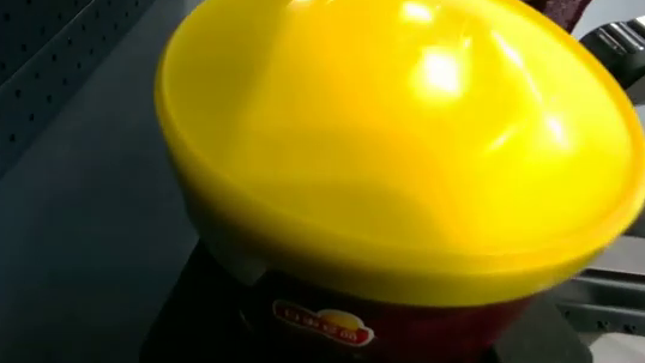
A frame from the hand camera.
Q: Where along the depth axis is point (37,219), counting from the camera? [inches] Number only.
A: 10.6
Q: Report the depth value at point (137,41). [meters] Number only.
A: 0.423
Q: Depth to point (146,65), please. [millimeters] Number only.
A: 394
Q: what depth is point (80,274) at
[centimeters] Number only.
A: 24.5
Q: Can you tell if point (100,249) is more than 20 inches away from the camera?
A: No.
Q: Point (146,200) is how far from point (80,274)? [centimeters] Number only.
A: 6.5
